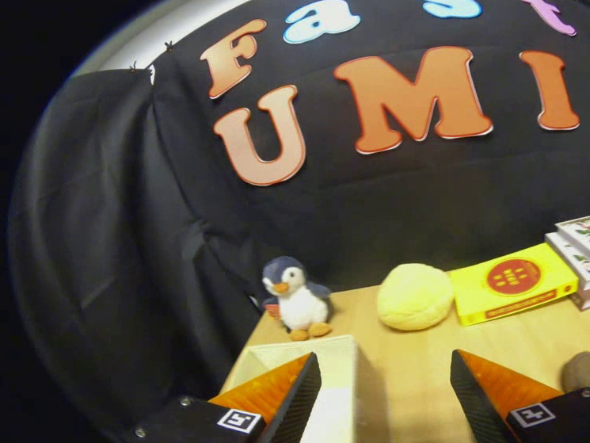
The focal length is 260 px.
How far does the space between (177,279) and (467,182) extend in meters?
1.005

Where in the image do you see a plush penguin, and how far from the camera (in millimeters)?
(298,297), 574 millimeters

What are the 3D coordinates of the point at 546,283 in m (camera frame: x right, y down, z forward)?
(0.471, 0.128, 0.309)

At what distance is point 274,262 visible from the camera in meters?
0.583

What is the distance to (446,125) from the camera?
532 millimetres

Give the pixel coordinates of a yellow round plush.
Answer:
[415,296]

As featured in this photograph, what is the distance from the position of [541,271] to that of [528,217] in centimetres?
26.8

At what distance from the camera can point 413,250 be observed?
0.698 m

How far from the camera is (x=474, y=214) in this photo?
1.916 ft

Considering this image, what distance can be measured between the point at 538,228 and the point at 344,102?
697mm

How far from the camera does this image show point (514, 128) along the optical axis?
456 millimetres

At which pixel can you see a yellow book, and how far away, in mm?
[511,281], 378 mm

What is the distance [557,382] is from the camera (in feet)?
0.516

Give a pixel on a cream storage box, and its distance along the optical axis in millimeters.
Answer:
(333, 399), 360 millimeters

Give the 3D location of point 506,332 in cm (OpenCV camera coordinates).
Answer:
(37.9, 23.8, 32.1)

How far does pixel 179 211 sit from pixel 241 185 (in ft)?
0.939

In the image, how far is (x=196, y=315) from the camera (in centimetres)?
88.3

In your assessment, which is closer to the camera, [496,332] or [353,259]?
[496,332]

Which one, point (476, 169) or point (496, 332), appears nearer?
point (496, 332)

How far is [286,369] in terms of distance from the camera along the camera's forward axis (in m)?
0.120

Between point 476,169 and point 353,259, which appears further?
point 353,259
